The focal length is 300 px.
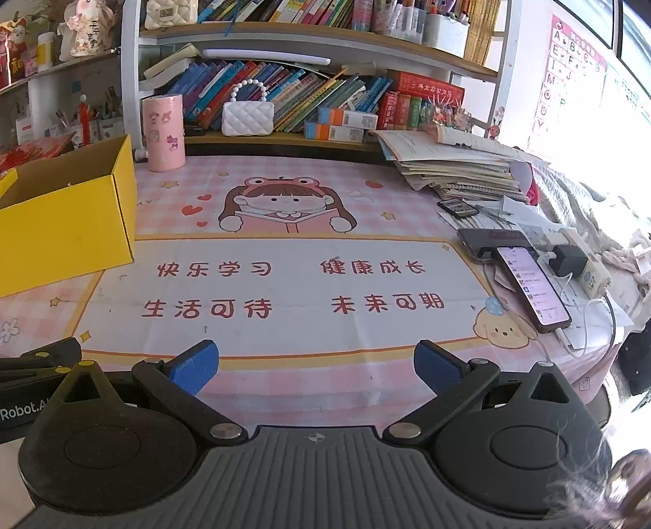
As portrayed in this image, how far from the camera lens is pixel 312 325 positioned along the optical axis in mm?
291

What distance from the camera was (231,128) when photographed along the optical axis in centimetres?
64.1

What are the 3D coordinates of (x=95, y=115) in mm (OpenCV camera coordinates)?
(-705, -497, 691)

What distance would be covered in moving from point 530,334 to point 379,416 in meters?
0.236

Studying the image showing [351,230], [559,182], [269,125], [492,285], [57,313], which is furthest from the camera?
[559,182]

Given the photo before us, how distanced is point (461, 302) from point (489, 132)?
1.997 feet

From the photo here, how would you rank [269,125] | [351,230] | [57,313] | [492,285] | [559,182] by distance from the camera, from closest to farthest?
[57,313] → [492,285] → [351,230] → [269,125] → [559,182]

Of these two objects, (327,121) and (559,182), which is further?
(559,182)

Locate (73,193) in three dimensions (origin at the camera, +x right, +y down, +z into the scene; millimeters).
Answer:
(-258, -82, 240)

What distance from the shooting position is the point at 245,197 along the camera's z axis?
492mm

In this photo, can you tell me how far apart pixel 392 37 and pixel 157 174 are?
60.2 cm

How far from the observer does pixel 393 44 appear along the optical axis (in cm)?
54.4

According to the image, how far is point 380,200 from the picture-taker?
1.769 feet

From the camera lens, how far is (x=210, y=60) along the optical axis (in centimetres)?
59.8

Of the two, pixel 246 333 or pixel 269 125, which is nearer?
pixel 246 333

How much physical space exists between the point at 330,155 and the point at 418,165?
0.254 meters

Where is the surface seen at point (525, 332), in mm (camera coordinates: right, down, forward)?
(264, 77, 308)

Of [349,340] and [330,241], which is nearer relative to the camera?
[349,340]

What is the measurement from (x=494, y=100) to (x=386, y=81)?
0.301m

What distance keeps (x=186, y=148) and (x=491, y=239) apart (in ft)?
2.299

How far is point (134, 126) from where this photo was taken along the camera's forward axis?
0.587 meters

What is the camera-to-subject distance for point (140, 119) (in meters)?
0.587

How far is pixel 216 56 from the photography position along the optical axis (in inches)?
21.81
